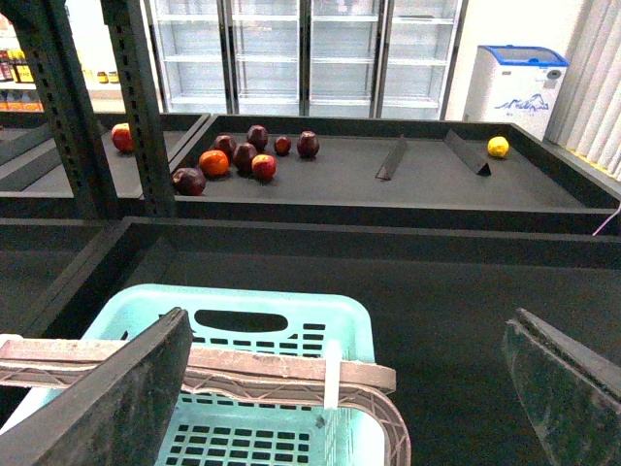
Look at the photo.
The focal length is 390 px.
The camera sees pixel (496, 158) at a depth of 1.421 meters.
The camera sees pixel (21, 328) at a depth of 0.570 meters.
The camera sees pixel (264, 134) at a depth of 1.398 meters.
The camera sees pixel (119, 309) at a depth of 0.422 meters.
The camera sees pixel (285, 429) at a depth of 0.493 meters.
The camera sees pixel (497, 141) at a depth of 1.408 meters.
